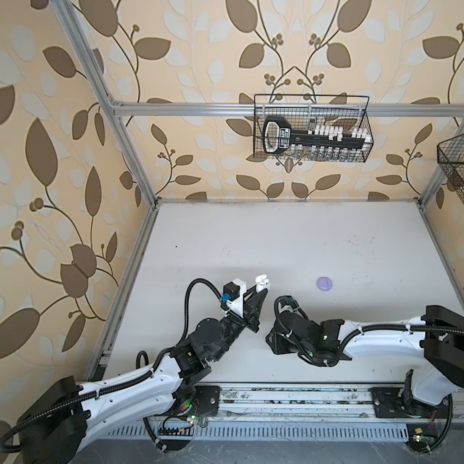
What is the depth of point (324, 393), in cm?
77.4
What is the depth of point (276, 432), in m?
0.714
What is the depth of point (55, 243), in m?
0.724
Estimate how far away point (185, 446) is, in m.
0.694
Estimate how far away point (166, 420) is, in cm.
73.0
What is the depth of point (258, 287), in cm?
73.3
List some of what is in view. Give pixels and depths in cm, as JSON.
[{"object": "purple round charging case", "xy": [325, 284], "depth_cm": 96.4}, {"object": "aluminium base rail", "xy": [237, 403], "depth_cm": 76.3}]
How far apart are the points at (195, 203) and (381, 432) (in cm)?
99.9
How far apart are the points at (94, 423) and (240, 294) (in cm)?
32.9
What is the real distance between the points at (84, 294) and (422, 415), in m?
0.944
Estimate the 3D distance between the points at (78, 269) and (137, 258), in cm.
27.7
